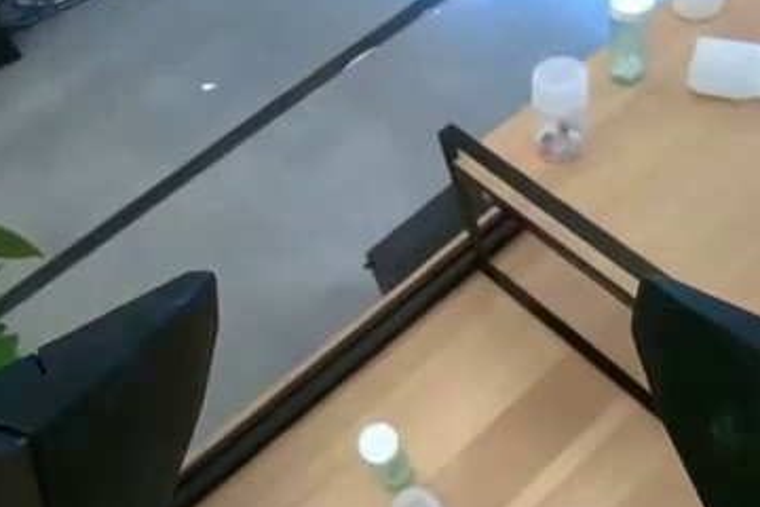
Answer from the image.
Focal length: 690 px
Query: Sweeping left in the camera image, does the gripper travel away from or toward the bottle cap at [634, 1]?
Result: away from
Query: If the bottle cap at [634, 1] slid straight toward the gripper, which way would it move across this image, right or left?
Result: left
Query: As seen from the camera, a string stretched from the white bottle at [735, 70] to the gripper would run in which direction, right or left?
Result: left
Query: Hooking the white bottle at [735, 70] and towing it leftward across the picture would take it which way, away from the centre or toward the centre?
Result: toward the centre
